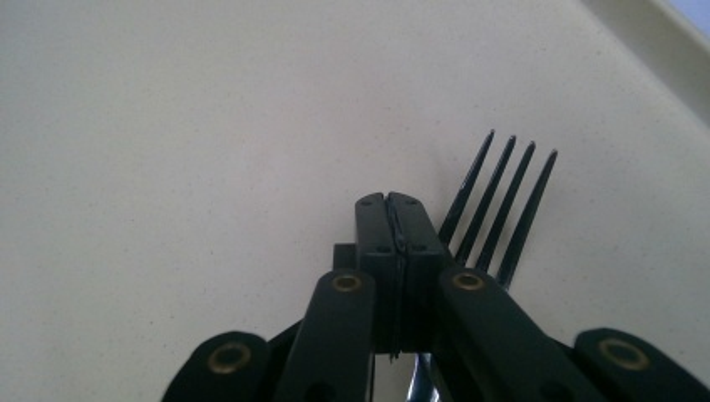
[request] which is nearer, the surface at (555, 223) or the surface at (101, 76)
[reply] The surface at (555, 223), I think.
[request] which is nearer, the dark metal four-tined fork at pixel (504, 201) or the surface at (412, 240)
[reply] The surface at (412, 240), I think.
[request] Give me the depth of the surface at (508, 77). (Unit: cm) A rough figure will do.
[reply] Maybe 13 cm.
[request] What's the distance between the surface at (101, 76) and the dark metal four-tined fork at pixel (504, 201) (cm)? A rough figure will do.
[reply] 17 cm
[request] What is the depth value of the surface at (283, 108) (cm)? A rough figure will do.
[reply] Approximately 14 cm.
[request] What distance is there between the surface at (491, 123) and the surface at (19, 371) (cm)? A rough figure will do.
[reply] That's roughly 18 cm.
